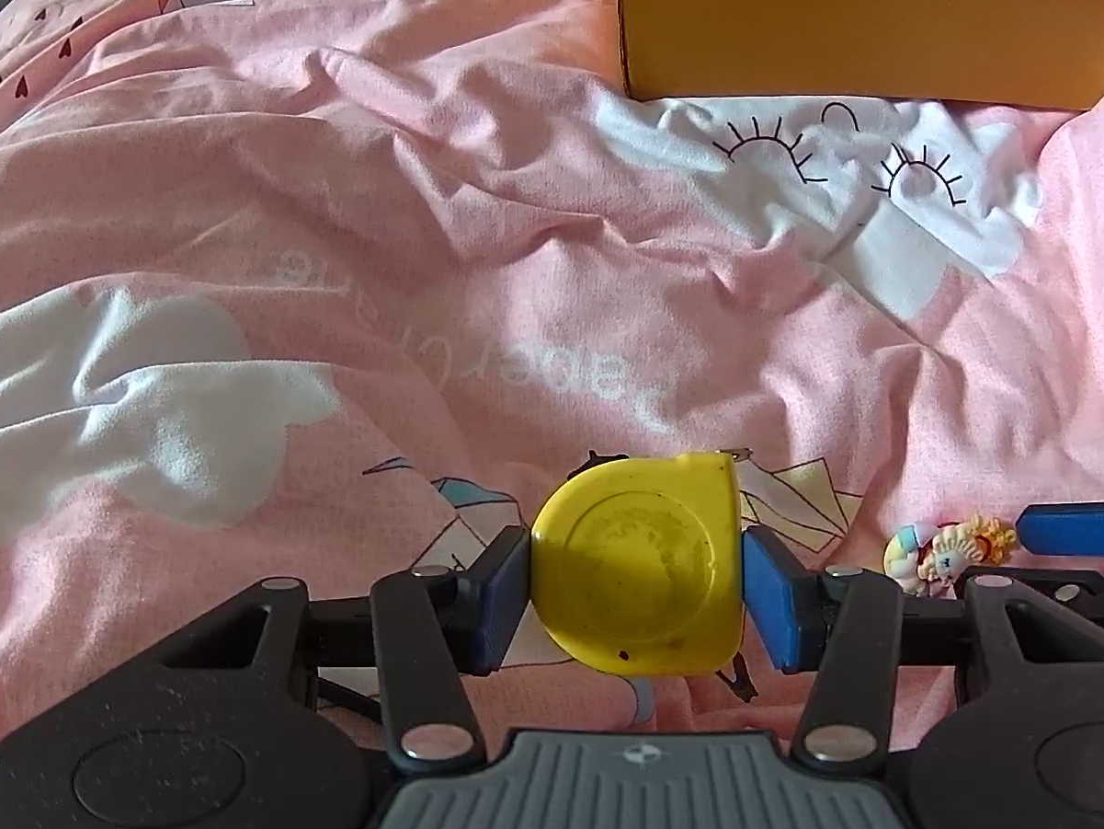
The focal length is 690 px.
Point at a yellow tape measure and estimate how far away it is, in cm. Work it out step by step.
Location: (643, 561)
Opposite edges: (633, 457), (640, 677)
Apparent span = √((640 − 633)² + (677 − 457)²) = 220 px
Physical span ≈ 5.1 cm
Distance from the camera = focal length × physical span ÷ apparent span = 690 × 5.1 ÷ 220 = 16.0 cm
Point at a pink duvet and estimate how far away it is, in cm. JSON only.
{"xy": [362, 178], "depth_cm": 26.2}
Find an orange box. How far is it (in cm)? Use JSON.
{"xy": [877, 13], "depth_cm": 30.1}
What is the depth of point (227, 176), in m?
0.235
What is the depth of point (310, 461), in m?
0.175
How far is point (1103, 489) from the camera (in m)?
0.235
